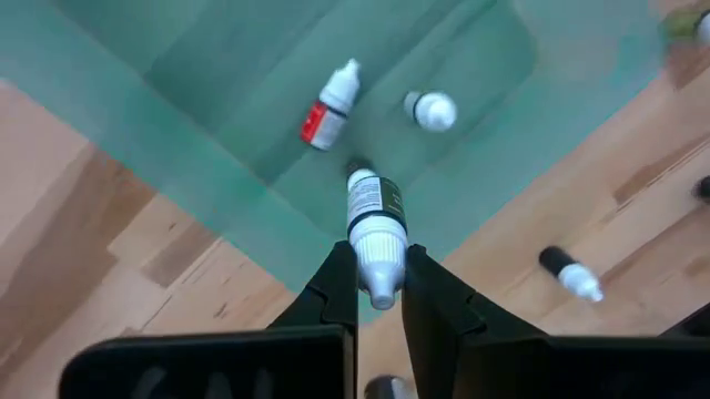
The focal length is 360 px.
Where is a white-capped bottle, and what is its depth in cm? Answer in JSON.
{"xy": [328, 112], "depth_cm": 18.2}
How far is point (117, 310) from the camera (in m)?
0.238
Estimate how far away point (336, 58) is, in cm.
19.1
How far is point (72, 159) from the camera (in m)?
0.197
